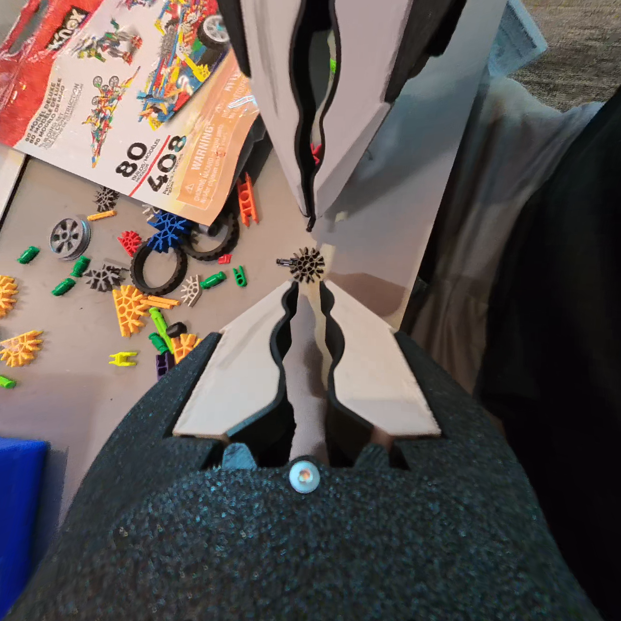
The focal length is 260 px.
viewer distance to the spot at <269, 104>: 11.3cm
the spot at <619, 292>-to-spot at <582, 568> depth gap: 3.1cm
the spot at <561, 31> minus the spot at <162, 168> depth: 66.1cm
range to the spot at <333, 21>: 8.7cm
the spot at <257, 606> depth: 3.7cm
